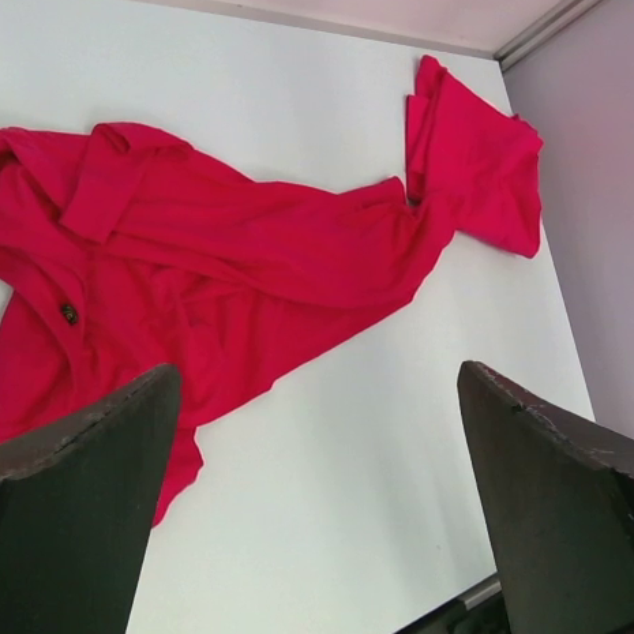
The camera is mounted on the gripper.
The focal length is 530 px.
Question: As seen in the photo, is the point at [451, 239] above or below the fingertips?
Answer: above

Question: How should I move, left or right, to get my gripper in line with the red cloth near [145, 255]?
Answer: left

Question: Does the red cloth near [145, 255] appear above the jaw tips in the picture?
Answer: yes

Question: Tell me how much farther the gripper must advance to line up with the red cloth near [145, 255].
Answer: 269 mm

